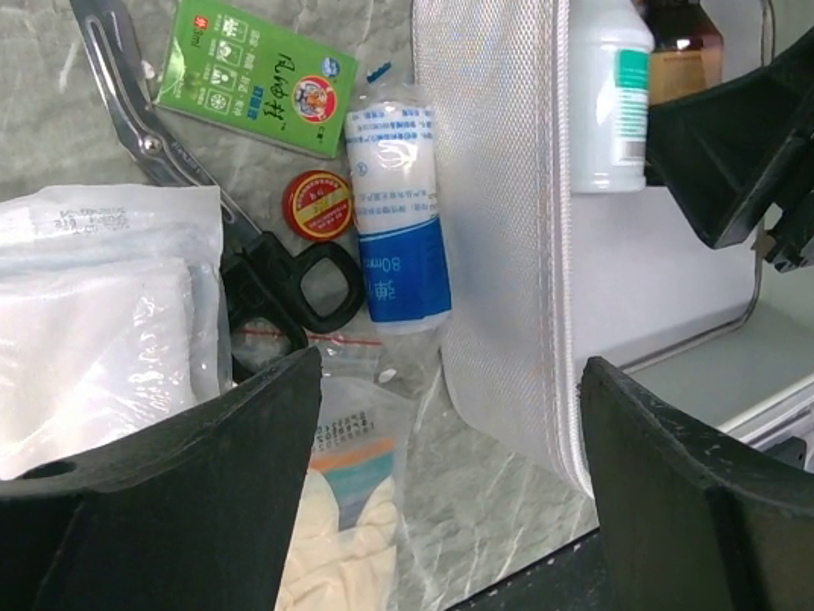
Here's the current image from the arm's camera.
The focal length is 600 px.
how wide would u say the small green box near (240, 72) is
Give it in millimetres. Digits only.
35
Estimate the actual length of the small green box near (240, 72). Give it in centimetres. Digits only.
5.6
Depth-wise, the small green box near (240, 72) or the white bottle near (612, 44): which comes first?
small green box
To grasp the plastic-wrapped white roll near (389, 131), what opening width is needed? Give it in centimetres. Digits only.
2.9
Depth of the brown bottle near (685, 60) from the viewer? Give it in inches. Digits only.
10.1
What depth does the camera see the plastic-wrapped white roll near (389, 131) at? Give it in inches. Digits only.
8.2
